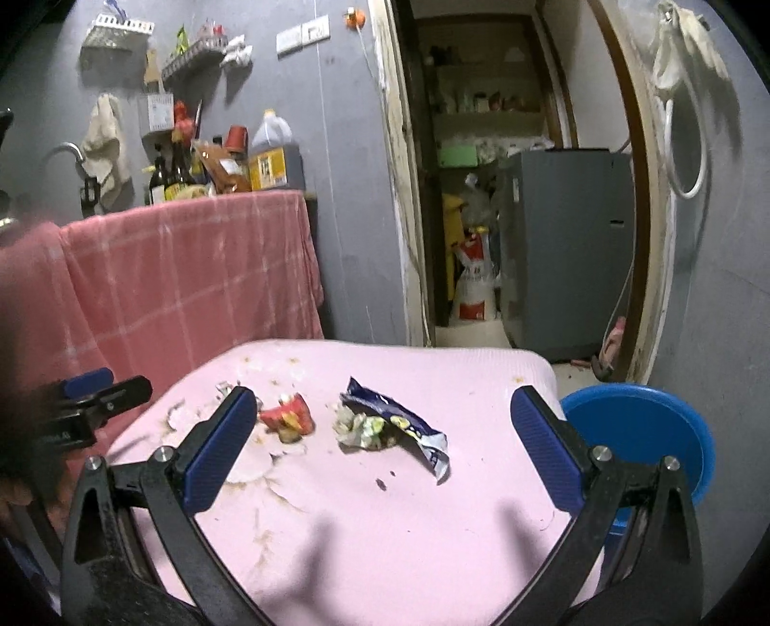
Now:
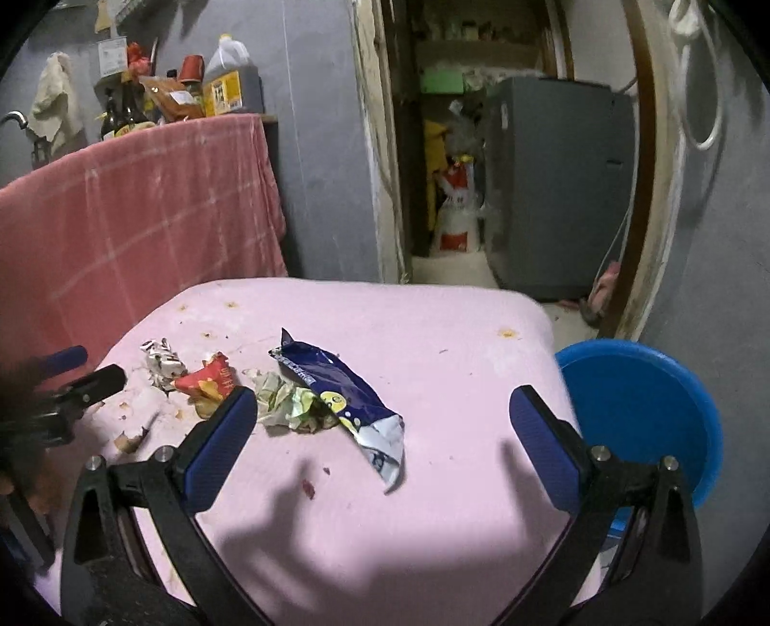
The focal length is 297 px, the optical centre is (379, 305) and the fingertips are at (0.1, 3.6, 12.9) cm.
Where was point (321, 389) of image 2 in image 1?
[389, 415]
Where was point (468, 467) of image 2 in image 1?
[495, 467]
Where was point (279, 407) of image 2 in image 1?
[355, 431]
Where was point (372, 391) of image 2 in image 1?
[422, 420]
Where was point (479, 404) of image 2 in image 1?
[501, 427]
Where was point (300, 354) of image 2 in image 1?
[365, 395]
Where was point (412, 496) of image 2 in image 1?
[456, 486]
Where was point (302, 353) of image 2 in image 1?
[366, 396]
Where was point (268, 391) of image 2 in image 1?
[347, 419]
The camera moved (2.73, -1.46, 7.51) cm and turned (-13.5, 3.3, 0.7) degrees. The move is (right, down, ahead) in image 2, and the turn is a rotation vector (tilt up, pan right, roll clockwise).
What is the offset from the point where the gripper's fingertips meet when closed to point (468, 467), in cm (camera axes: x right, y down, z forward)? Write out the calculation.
In image 1: (495, 467)
Lens distortion: too large to triangulate
Estimated depth ≈ 12.9 cm
Right of the camera ≈ 4.5 cm
Down from the camera ≈ 8.2 cm
Offset = (right, down, depth) - fingertips = (4.5, 8.2, 12.9) - (0.1, 3.6, 12.9) = (4.4, 4.6, 0.0) cm
Between the fingers? no
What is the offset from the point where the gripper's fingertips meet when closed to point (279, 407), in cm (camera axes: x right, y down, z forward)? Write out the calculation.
In image 1: (355, 431)
Lens distortion: too large to triangulate
Estimated depth ≈ 15.7 cm
Right of the camera ≈ -5.8 cm
Down from the camera ≈ 5.9 cm
Offset = (right, down, depth) - fingertips = (-5.8, 5.9, 15.7) - (0.1, 3.6, 12.9) = (-5.9, 2.3, 2.8) cm
Between the fingers? no
